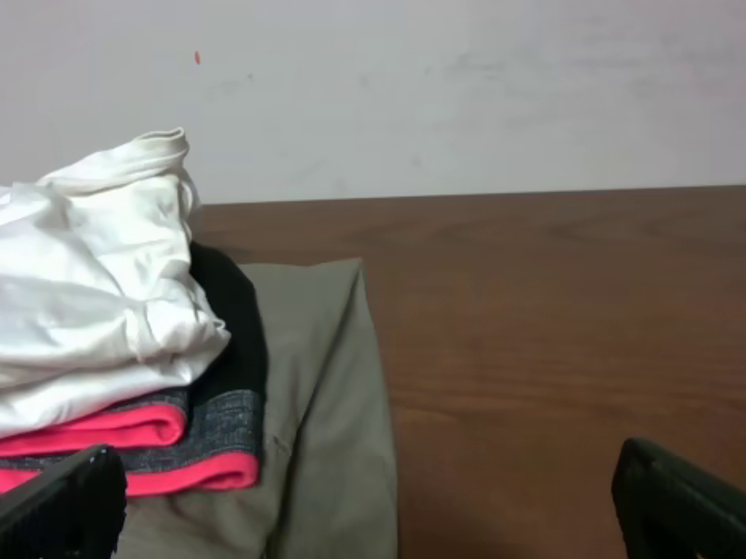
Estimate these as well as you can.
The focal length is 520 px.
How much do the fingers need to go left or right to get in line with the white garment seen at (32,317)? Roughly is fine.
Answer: Left 5 in.
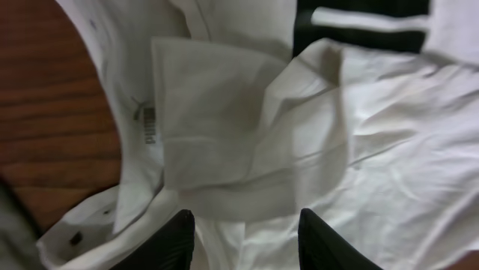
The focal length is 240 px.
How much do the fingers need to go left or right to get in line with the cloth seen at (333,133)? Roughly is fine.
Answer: Right 2 in.
